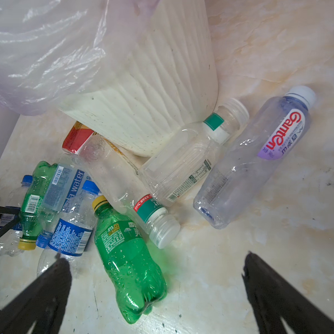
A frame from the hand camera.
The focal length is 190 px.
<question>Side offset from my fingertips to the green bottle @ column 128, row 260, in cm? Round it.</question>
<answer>From here, 4 centimetres left.</answer>
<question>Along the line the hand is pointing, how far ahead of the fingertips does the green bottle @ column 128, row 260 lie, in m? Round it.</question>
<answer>Estimated 0.10 metres.</answer>
